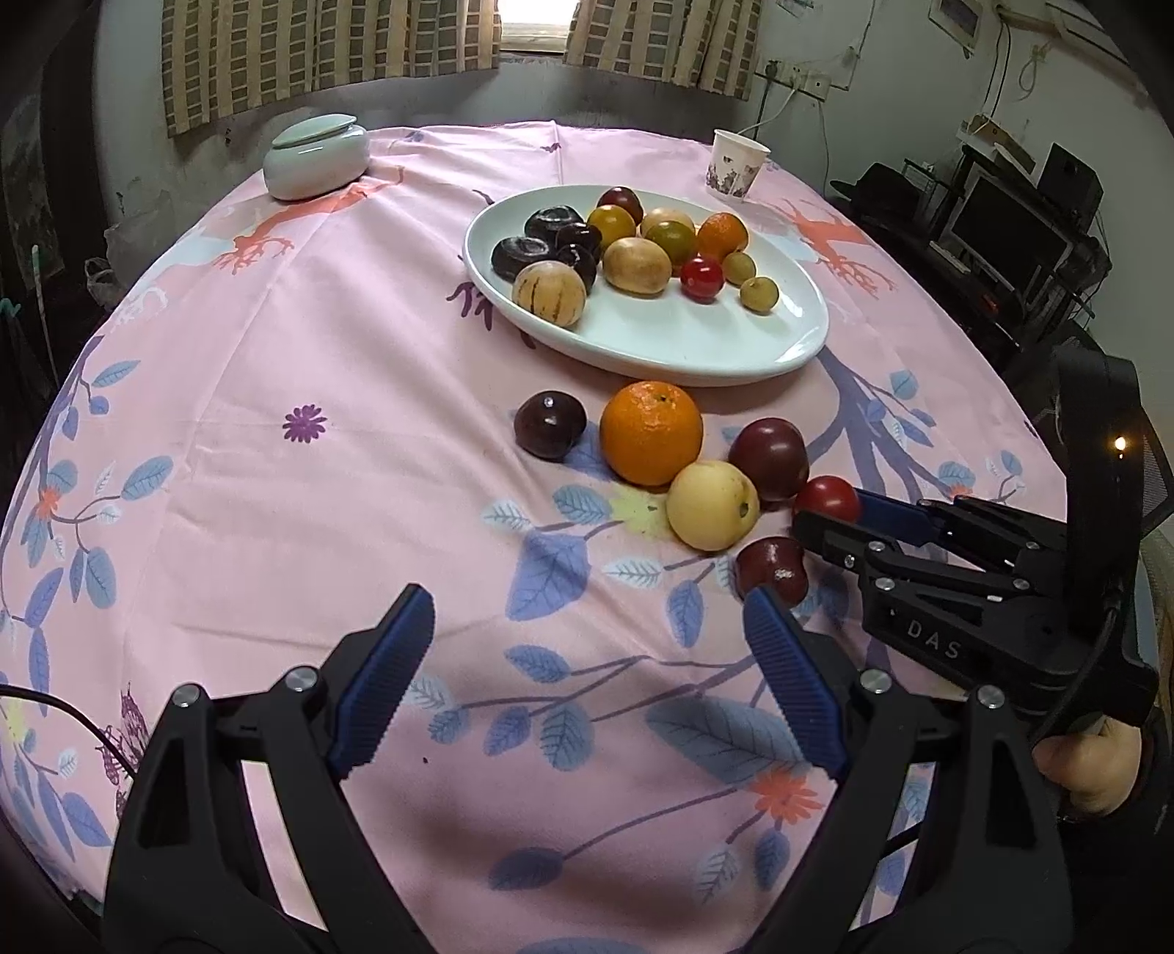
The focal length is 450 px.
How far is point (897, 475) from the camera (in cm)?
23.3
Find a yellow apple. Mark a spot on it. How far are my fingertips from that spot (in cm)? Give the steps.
Where the fingertips would meet: pixel (585, 583), depth ≈ 13.1 cm
Yellow apple: pixel (711, 505), depth ≈ 16.8 cm
Forward = object depth − fingertip depth = 16.8 − 13.1 = 3.7 cm
Right of the fingertips ≈ 4.8 cm
Down from the fingertips ≈ -2.0 cm
Distance = √(forward² + right² + down²) = √(3.7² + 4.8² + (-2.0)²) = 6.4 cm
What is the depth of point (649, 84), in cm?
85.4
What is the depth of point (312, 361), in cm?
22.5
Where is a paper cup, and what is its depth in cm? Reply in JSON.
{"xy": [735, 160], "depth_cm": 42.2}
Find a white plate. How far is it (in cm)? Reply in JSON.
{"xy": [674, 339], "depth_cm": 26.7}
